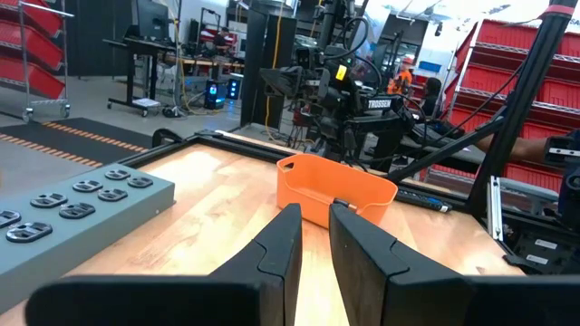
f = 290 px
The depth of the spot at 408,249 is 0.07 metres.
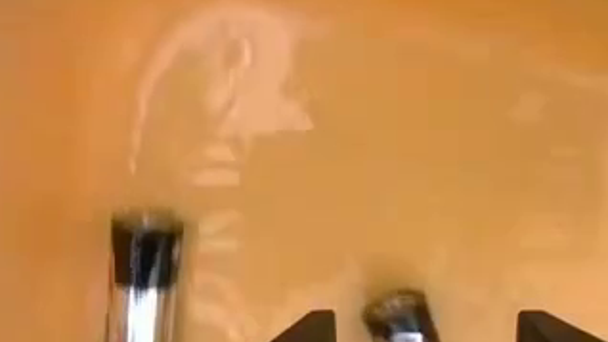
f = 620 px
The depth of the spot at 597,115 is 0.13 metres.
